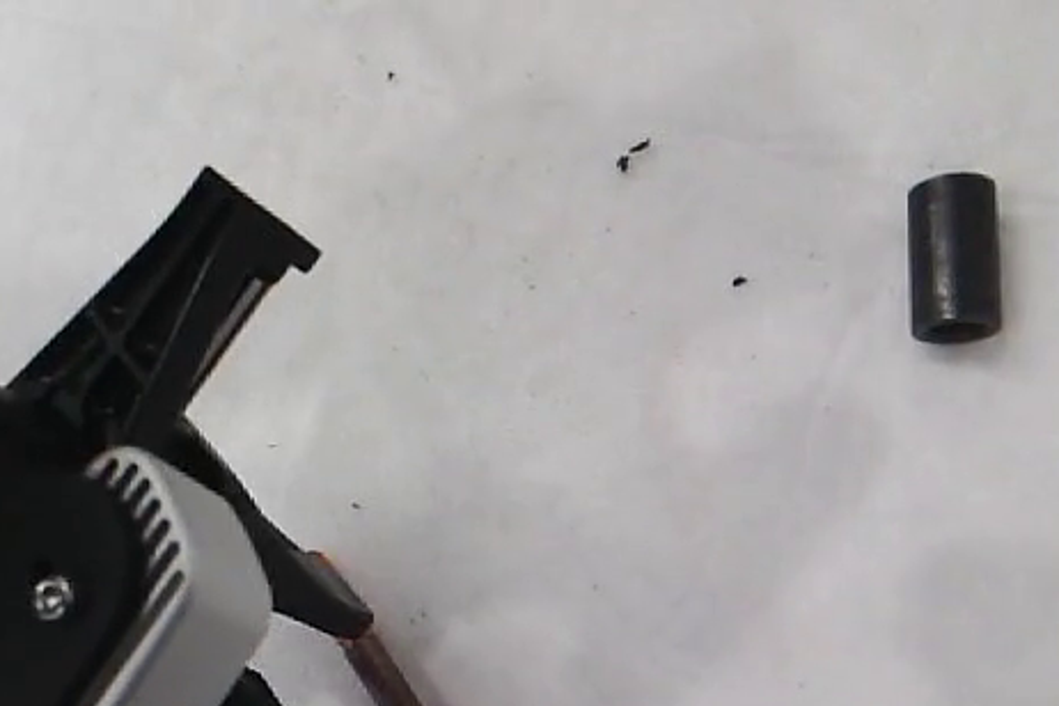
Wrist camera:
Quick question, how long is the sleeve at pixel [952, 257]? No need to be exact.
Answer:
Roughly 0.03 meters.
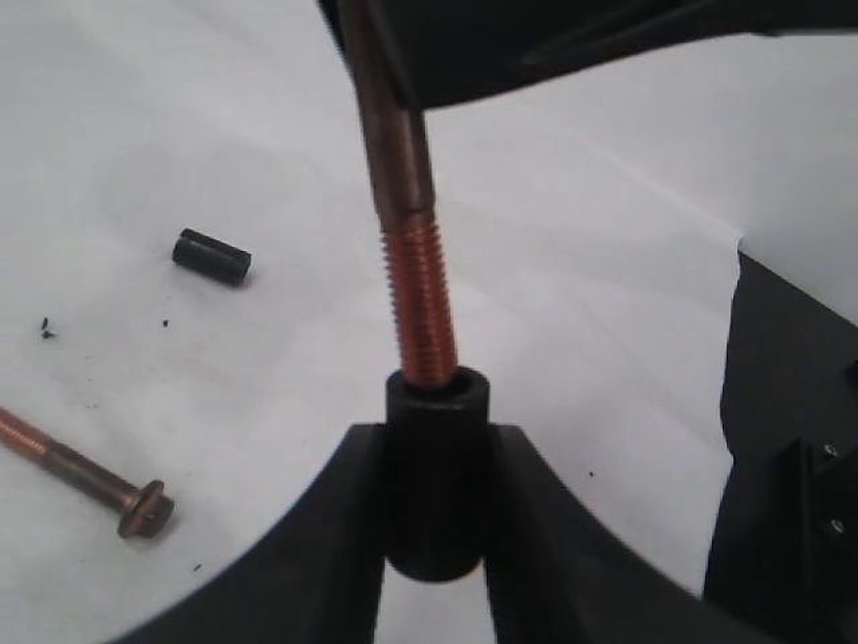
Quick question, how long is the loose sleeve at pixel [212, 256]? No need to be exact.
Answer:
Roughly 0.04 meters.
